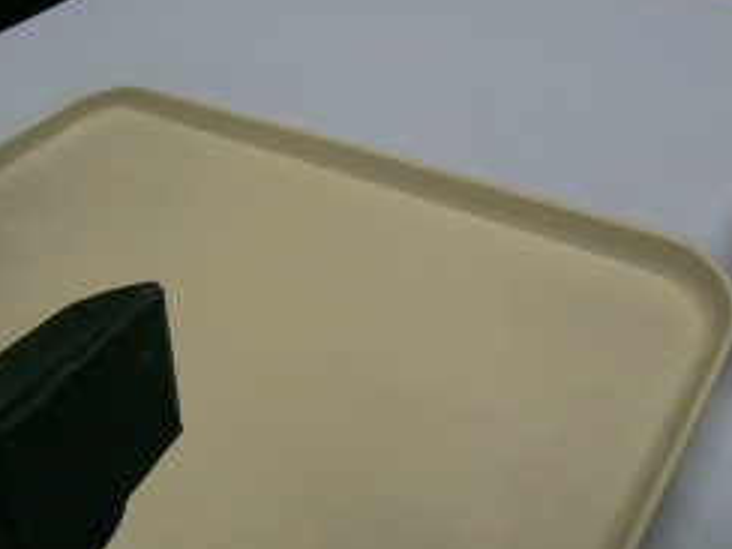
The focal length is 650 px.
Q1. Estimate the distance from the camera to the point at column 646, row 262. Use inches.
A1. It's about 9.1 inches away.

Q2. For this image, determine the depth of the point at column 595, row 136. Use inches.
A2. About 11.9 inches.

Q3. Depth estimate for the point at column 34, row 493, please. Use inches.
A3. I'd estimate 2.5 inches.

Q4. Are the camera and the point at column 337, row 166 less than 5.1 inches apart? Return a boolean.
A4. False

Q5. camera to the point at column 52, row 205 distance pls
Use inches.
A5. About 13.8 inches.

